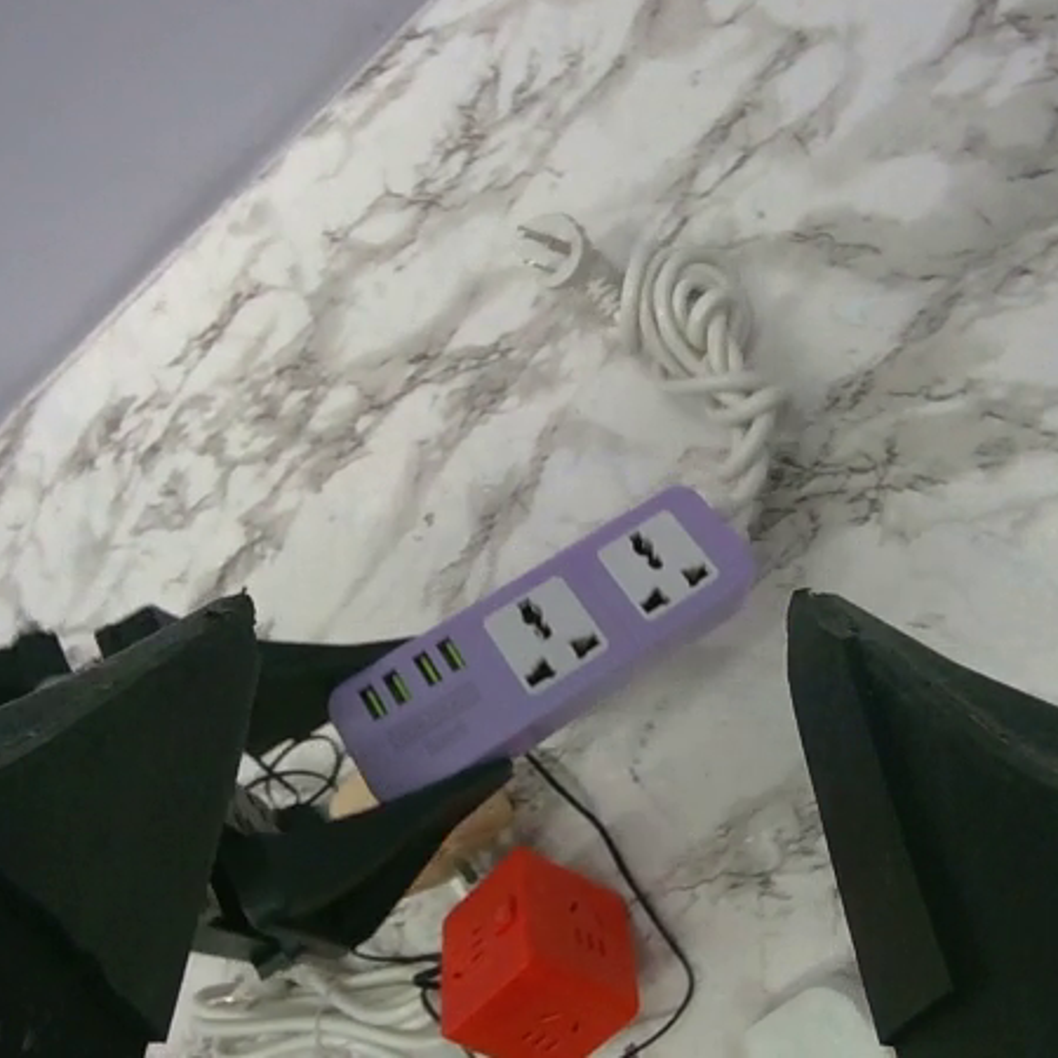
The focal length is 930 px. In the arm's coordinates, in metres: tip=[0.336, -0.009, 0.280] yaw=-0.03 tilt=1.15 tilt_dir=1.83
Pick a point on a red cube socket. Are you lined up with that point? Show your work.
Red cube socket: at (541, 969)
Going straight down, the gripper lands at: (908, 655)
Gap right in the image: about -0.130 m
Gap up in the image: about -0.117 m
Image right, in the arm's axes = (cos(yaw), sin(yaw)) = (cos(-0.03), sin(-0.03)) = (1.000, -0.030)
Image up, in the arm's axes = (-sin(yaw), cos(yaw)) = (0.030, 1.000)
Move = gap right * image right + gap up * image up = -0.130 * (1.000, -0.030) + (-0.117) * (0.030, 1.000) = (-0.134, -0.113) m
Target = tip + move = (0.336, -0.009) + (-0.134, -0.113) = (0.202, -0.122) m
Length of the move = sqrt((-0.134)^2 + (-0.113)^2) = 0.175 m
Lined up (within 0.02 m)? 0.175 >= 0.02, so no
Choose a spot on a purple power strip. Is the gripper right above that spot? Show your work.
Purple power strip: at (473, 692)
Going straight down, the gripper lands at: (908, 655)
Gap right in the image: about -0.116 m
Gap up in the image: about -0.011 m
Image right, in the arm's axes = (cos(yaw), sin(yaw)) = (cos(-0.03), sin(-0.03)) = (1.000, -0.030)
Image up, in the arm's axes = (-sin(yaw), cos(yaw)) = (0.030, 1.000)
Move = gap right * image right + gap up * image up = -0.116 * (1.000, -0.030) + (-0.011) * (0.030, 1.000) = (-0.116, -0.008) m
Target = tip + move = (0.336, -0.009) + (-0.116, -0.008) = (0.220, -0.017) m
Length of the move = sqrt((-0.116)^2 + (-0.008)^2) = 0.116 m
Lined up (within 0.02 m)? 0.116 >= 0.02, so no
